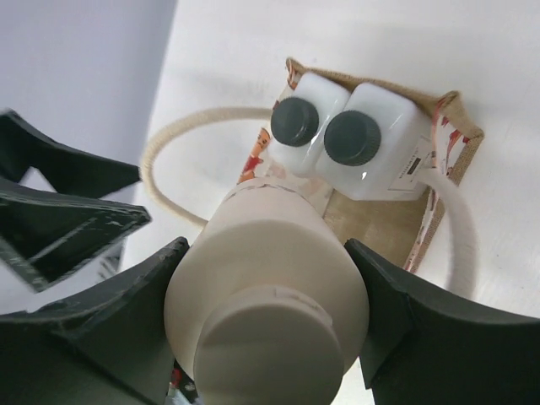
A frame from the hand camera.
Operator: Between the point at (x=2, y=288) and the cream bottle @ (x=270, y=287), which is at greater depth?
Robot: The more distant is the point at (x=2, y=288).
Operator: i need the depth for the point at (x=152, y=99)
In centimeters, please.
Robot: Maybe 66.9cm.
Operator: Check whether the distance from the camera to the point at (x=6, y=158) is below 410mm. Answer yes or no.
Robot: yes
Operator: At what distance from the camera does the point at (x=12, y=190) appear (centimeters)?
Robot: 19.8cm, roughly.
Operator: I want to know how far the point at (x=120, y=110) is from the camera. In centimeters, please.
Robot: 69.7cm or so.
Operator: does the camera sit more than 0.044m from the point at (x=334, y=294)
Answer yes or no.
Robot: yes
